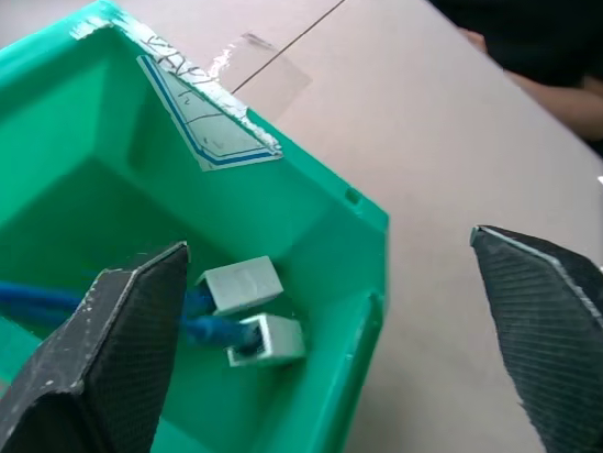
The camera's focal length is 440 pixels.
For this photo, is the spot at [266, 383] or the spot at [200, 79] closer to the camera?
spot at [200, 79]
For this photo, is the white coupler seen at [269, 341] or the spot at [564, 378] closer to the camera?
spot at [564, 378]
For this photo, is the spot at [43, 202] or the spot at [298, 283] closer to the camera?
spot at [43, 202]
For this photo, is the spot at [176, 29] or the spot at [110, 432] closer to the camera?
spot at [110, 432]
